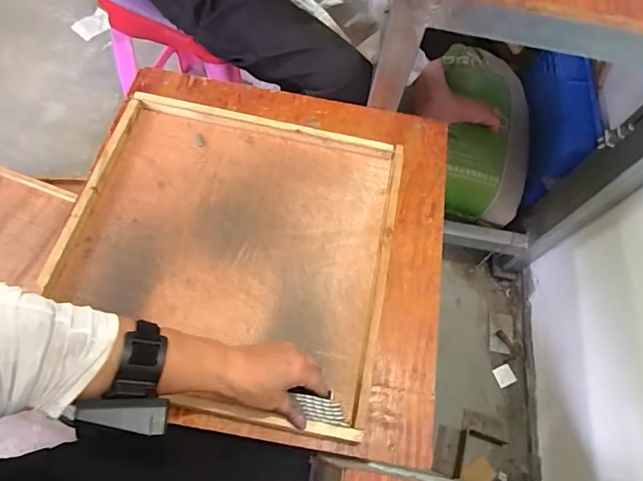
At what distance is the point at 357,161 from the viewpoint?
2.136ft

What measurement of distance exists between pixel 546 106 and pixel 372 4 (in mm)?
490

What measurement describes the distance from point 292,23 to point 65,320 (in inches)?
21.15

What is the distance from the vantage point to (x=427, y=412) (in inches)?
20.25

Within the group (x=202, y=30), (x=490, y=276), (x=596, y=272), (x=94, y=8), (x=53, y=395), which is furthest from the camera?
(x=94, y=8)

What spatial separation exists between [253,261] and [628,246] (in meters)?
0.69

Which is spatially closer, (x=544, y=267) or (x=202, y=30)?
(x=202, y=30)

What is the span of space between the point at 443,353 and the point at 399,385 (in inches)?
24.24

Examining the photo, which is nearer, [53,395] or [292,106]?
[53,395]

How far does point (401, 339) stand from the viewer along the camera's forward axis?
1.765ft

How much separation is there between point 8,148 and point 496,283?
1386 mm

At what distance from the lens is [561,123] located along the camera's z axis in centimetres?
97.5

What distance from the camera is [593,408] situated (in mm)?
816

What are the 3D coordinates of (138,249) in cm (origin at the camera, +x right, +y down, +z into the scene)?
(-23.3, 1.1, 55.5)

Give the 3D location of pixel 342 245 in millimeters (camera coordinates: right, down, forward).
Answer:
(28, 7, 580)

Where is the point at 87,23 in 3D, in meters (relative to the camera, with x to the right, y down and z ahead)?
(-0.744, -0.691, 1.384)

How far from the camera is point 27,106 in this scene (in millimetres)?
1290

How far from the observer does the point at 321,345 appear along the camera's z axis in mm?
521

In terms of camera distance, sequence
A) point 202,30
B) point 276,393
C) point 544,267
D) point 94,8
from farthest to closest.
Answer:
point 94,8 → point 544,267 → point 202,30 → point 276,393

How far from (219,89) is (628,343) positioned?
32.62 inches

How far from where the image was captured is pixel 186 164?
61.1cm

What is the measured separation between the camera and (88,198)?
1.842 feet

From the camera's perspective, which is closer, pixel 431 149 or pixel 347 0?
pixel 431 149
